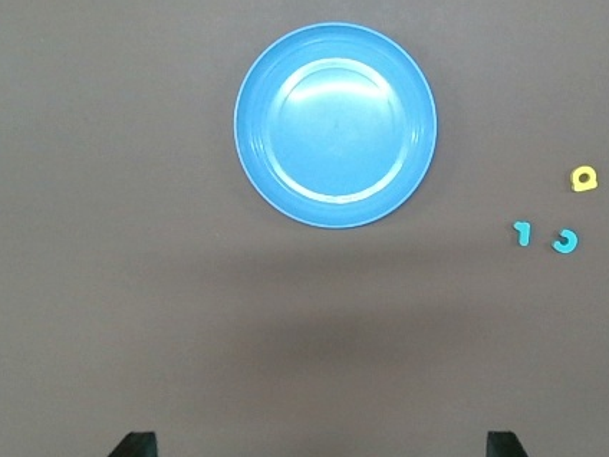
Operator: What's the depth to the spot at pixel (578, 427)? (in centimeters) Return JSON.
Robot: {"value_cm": 60}
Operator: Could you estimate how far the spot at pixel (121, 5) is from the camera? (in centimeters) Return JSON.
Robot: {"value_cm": 57}
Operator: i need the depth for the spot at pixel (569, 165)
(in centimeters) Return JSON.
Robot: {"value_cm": 55}
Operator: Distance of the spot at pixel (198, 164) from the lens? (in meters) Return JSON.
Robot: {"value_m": 0.59}
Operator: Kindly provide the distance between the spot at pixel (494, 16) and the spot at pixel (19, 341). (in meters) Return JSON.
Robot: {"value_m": 0.61}
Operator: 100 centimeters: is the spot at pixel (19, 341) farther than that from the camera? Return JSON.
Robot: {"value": false}
